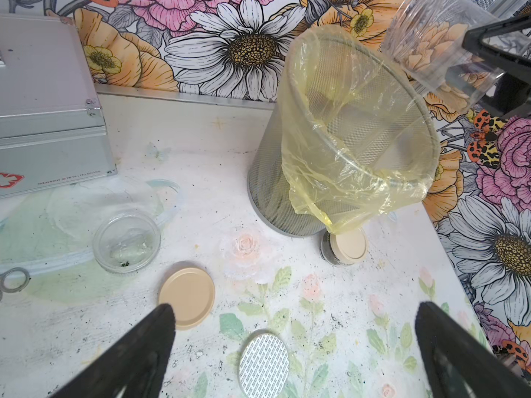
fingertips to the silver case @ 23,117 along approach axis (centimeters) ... 21.0
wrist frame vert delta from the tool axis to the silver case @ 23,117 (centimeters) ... up by 2.0
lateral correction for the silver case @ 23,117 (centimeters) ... left by 30.2
